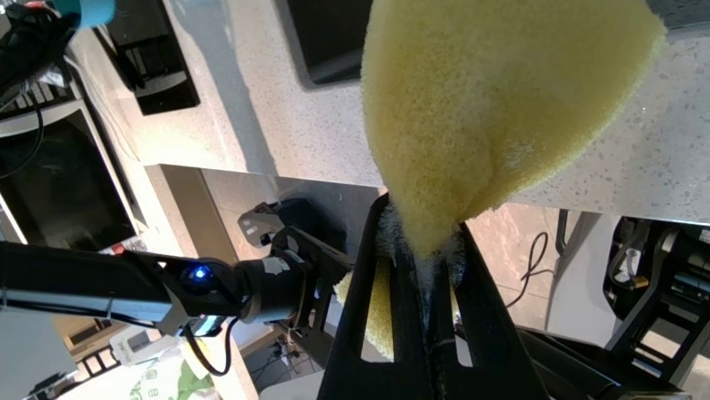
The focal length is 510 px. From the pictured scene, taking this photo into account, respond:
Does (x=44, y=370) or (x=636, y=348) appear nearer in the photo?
(x=636, y=348)

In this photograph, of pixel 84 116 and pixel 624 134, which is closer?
pixel 624 134

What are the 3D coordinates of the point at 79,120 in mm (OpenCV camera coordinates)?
(-688, -197, 1290)

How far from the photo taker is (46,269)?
1.747ft

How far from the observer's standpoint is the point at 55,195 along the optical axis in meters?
1.288

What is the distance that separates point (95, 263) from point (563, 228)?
36.97 inches

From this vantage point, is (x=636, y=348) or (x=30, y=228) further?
(x=30, y=228)

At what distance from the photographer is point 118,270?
1.864 ft

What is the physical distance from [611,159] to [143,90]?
87.4cm

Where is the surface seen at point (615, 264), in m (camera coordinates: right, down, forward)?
(0.534, 0.133, 1.030)

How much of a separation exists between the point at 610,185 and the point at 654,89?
63 millimetres

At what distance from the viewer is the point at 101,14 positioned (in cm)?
76.1

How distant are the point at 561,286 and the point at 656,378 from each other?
0.370 metres

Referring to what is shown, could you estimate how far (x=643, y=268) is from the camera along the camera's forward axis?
3.330 feet

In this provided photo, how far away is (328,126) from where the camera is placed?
520mm

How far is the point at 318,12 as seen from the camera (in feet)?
1.756

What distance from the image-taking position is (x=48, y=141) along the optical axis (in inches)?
49.20
